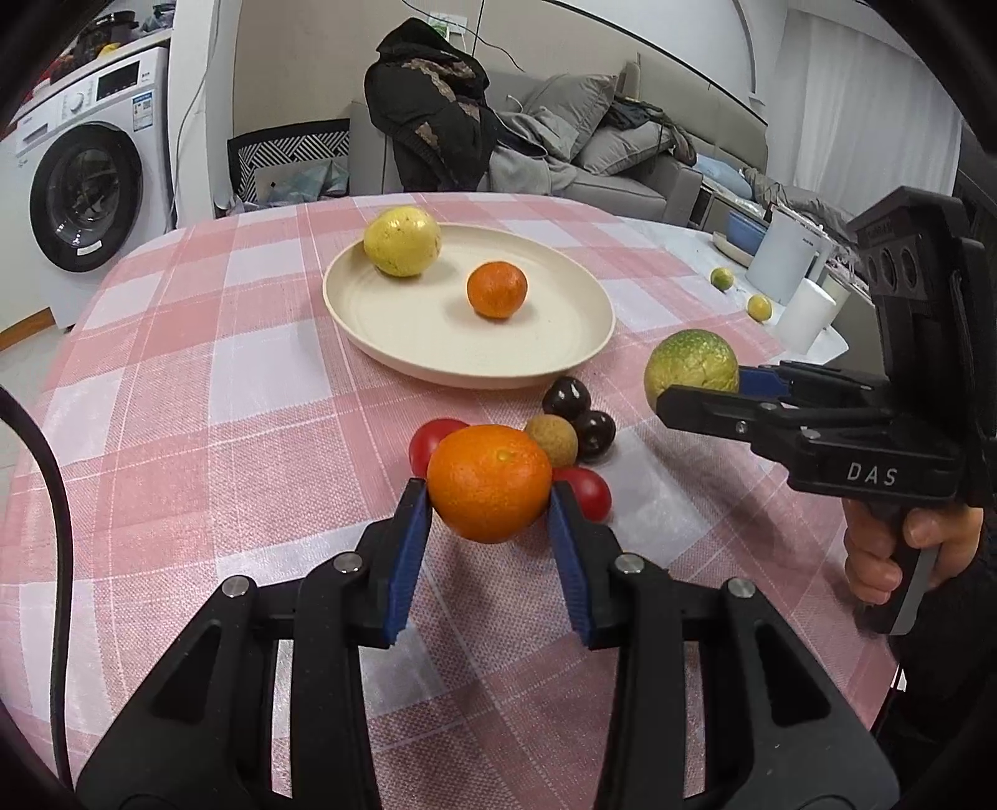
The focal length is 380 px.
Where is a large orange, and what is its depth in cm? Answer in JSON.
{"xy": [490, 473], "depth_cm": 10.8}
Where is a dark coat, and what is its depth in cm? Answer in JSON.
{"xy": [424, 91], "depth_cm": 71.0}
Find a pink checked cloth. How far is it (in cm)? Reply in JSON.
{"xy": [223, 437], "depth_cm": 15.7}
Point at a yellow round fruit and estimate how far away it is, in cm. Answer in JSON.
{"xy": [403, 240], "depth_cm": 24.0}
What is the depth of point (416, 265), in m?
0.257
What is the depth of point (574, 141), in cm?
116.2
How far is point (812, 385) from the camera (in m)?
0.147
